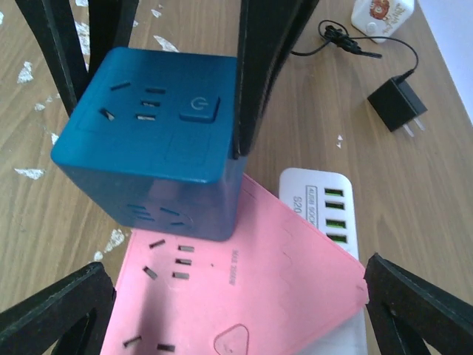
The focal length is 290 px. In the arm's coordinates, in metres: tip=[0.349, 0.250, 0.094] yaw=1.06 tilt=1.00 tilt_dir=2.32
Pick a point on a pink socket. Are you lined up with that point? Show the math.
Pink socket: pixel (259, 296)
Spot straight below the gripper: (202, 290)
Gap right in the image ~ 0.023 m
Gap up in the image ~ -0.002 m
Image right, in the arm's axes = (cos(yaw), sin(yaw)) = (cos(1.06), sin(1.06)) = (0.489, 0.872)
Image up, in the arm's axes = (-sin(yaw), cos(yaw)) = (-0.872, 0.489)
Move = gap right * image right + gap up * image up = 0.023 * (0.489, 0.872) + (-0.002) * (-0.872, 0.489) = (0.013, 0.019) m
Target = tip + move = (0.349, 0.250) + (0.013, 0.019) = (0.362, 0.269) m
Distance to move = sqrt(0.013**2 + 0.019**2) = 0.023 m
Lined up (within 0.02 m)? 0.023 >= 0.02, so no
